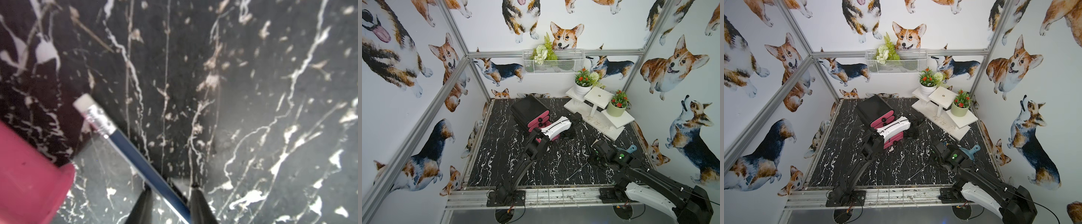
### Which object, the point at x=352, y=207 or the dark pencil at x=130, y=158, has more distance to the camera?
point at x=352, y=207

### Quick one: depth of the point at x=312, y=60? Measure in mm. A rough figure will do. Leave out the unit.
67

### camera to the point at x=346, y=40 distance pls
Measure in mm. A rough figure will do. Leave out the unit.
64

### Taking depth into account, what's the distance between the point at x=44, y=106 and the dark pencil at x=130, y=158? Measure in mm. A rough figure will do. Leave out the unit.
45

